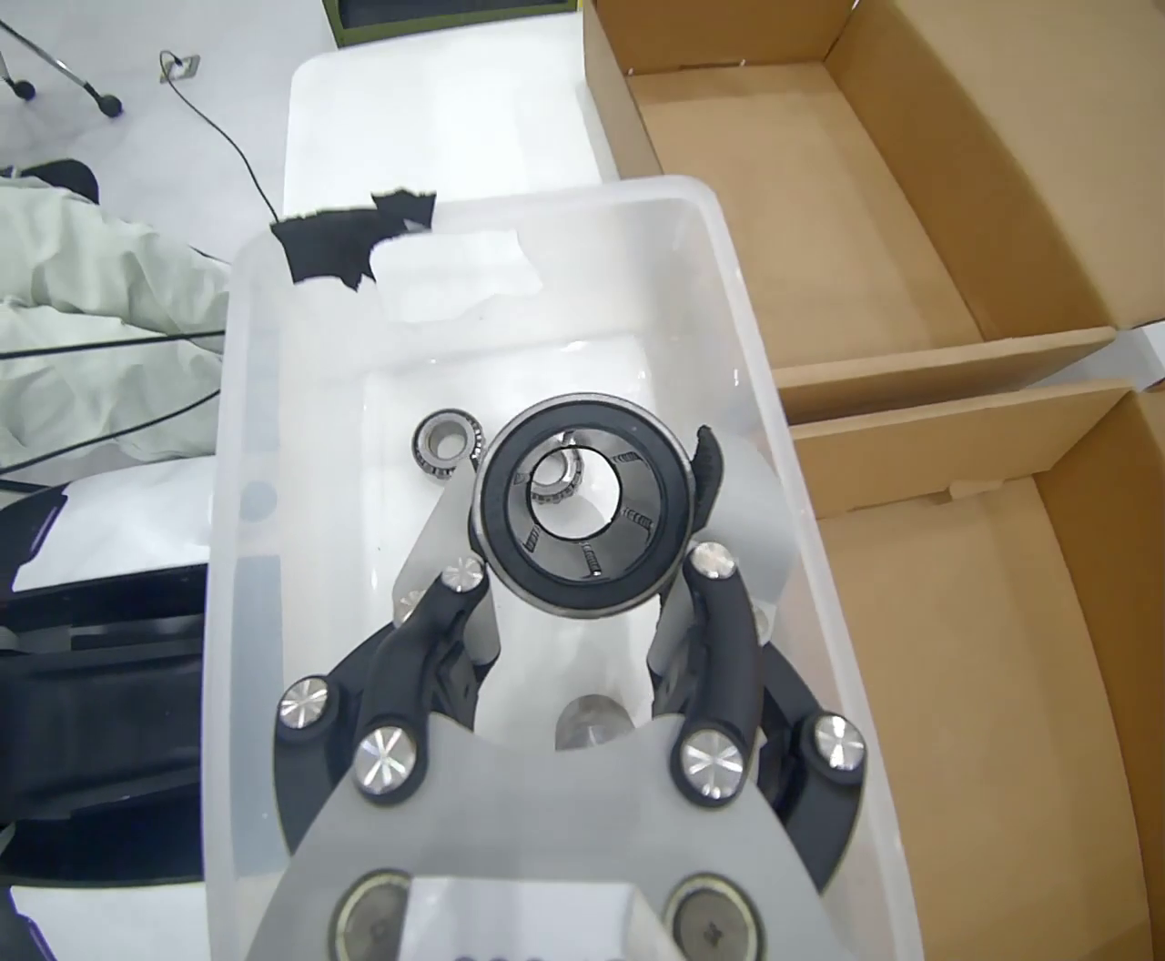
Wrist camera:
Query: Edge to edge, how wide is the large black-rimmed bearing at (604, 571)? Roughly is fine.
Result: 5 centimeters
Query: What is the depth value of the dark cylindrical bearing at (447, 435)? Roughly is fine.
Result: 24 centimeters
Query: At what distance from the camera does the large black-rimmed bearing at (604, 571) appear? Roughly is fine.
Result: 10 centimeters
